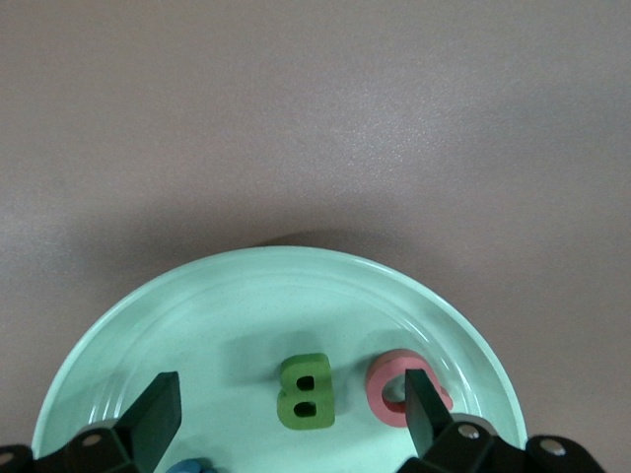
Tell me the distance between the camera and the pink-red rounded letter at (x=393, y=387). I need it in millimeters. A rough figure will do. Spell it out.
one hundred seventy-one millimetres
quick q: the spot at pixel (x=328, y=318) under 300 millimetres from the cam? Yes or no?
yes
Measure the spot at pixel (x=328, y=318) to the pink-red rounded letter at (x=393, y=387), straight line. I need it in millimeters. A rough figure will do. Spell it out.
forty-four millimetres
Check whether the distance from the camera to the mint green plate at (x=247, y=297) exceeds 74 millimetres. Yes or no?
yes
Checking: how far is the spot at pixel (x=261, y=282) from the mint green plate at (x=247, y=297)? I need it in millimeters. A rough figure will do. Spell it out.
nine millimetres
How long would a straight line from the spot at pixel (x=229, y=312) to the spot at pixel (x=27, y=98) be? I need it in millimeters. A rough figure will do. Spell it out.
one hundred twenty-one millimetres
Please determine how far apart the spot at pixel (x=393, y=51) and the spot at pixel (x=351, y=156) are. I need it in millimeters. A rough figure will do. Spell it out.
forty-six millimetres
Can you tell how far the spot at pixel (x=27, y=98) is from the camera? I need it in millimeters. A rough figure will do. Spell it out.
one hundred fifty-five millimetres
